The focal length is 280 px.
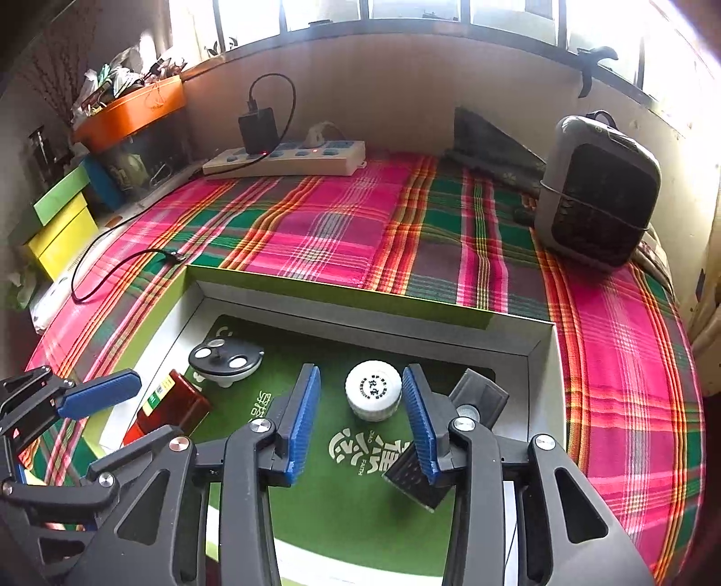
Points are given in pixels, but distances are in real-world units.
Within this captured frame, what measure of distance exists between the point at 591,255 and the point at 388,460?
9.43 inches

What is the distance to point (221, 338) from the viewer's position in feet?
0.519

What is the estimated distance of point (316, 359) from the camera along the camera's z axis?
6.19 inches

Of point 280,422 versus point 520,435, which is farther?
point 520,435

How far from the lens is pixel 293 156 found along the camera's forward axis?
0.324 m

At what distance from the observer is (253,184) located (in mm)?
332

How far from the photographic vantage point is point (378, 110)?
335 millimetres

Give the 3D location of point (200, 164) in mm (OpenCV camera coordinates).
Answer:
(-325, -283, 451)

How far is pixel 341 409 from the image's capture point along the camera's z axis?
0.450ft

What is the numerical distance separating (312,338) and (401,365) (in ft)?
0.184

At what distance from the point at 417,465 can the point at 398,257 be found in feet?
0.503

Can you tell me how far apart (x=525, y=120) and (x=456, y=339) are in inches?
13.35

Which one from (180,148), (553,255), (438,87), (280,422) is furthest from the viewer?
(180,148)

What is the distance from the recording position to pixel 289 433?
0.244 ft

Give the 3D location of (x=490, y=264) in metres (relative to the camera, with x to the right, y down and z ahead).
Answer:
(0.106, -0.030, 0.203)

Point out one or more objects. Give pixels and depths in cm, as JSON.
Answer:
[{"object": "power strip", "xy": [288, 158], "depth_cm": 32.2}]

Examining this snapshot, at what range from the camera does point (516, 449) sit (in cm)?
6.7

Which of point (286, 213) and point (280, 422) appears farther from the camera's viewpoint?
point (286, 213)
